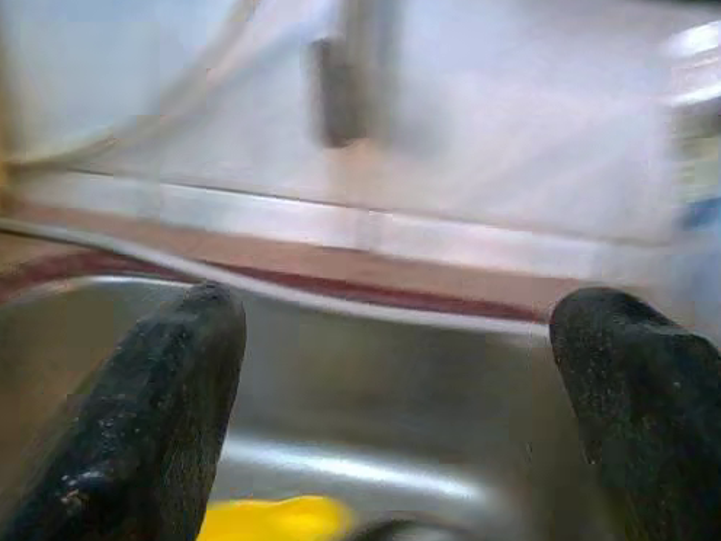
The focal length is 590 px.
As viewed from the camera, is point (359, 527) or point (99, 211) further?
point (99, 211)

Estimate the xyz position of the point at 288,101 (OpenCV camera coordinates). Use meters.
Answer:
(-0.056, -0.132, 0.453)

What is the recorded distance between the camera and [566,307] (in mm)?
100

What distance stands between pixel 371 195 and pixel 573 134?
160 millimetres

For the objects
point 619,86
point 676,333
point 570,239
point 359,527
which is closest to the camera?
point 676,333

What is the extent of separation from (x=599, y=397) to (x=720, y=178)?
31.2 centimetres

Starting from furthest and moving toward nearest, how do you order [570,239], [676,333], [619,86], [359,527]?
[570,239] > [619,86] > [359,527] > [676,333]

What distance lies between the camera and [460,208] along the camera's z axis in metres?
0.471

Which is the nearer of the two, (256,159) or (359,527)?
(359,527)

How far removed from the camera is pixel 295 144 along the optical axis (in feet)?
1.530

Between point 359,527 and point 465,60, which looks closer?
point 359,527

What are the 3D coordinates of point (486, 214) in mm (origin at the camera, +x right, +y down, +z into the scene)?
(100, -45, 470)

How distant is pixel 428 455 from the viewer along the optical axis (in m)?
0.443

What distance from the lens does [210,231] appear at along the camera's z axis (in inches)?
19.67

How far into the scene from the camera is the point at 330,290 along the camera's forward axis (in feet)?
1.384

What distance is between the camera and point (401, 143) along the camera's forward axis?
457 millimetres

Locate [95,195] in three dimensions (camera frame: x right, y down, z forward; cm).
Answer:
(-23.2, -6.5, 50.2)

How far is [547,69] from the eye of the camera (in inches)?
16.72

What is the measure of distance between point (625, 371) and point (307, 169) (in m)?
0.415

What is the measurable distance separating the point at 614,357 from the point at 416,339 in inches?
13.09

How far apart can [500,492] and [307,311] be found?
0.619ft

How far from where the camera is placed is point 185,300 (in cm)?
8.8

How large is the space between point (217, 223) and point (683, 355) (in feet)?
1.510
